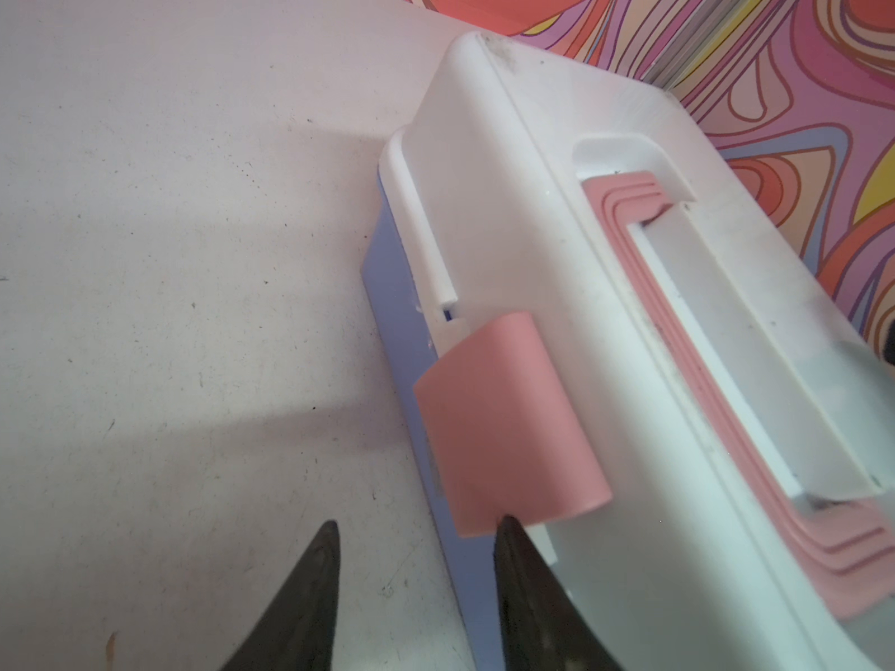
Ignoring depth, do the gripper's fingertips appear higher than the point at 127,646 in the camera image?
yes
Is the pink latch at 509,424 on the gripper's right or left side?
right
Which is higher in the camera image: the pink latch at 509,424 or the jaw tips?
the pink latch at 509,424
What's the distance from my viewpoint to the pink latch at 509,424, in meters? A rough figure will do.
0.09 m
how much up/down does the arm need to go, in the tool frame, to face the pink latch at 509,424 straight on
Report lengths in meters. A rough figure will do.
up 0.03 m
